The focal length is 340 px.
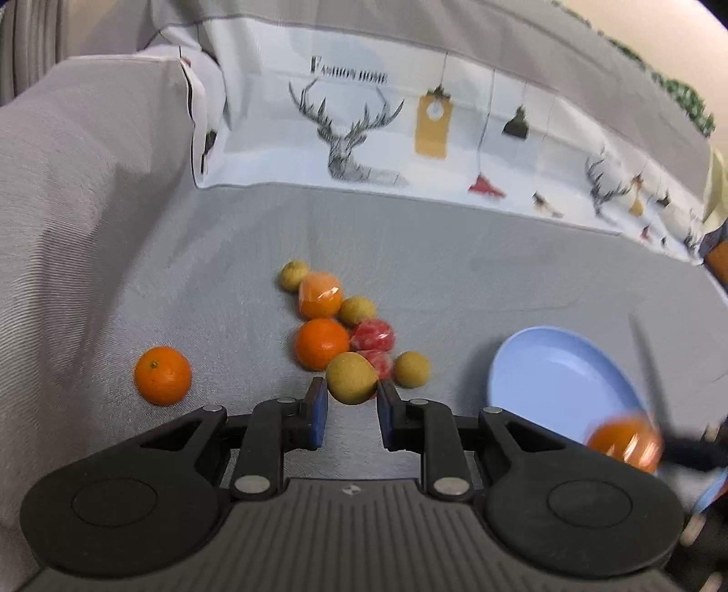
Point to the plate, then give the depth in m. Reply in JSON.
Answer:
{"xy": [555, 378], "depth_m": 0.272}

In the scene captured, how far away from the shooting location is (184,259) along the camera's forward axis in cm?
28.6

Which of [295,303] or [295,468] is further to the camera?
[295,303]

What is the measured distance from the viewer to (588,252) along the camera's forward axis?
0.484 metres

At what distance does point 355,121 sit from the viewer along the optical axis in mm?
490

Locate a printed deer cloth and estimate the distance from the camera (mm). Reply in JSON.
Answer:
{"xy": [410, 123], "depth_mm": 509}

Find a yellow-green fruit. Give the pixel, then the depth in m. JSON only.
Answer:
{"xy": [351, 378], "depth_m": 0.142}

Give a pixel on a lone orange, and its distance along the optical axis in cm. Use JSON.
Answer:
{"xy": [163, 375], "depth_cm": 18.0}

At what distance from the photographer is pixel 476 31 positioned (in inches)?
16.43

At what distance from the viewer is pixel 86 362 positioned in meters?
0.153

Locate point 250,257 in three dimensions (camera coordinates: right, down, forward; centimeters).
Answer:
(-10.0, -4.5, 30.8)

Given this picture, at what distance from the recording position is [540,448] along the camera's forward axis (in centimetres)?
7.4

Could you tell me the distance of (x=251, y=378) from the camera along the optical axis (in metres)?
0.223

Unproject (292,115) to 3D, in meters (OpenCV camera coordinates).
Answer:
(-0.095, -0.285, 0.451)

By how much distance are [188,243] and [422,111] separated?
43.3 cm

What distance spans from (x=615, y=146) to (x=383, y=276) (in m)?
0.712

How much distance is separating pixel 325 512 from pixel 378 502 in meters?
0.010

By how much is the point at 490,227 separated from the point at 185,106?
0.425 meters

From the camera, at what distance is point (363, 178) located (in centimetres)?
47.8

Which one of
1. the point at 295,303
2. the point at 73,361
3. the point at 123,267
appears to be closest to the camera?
the point at 73,361

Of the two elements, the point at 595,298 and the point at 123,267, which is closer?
the point at 123,267
